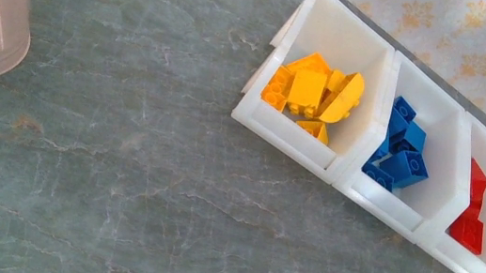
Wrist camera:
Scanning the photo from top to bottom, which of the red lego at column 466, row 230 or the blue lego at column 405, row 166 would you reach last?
the red lego
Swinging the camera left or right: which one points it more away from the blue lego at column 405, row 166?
left
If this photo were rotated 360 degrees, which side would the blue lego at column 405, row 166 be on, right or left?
right
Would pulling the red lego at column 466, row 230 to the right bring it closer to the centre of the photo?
no
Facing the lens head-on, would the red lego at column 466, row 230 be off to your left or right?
left
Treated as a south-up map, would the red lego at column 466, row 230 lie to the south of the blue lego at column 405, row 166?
no
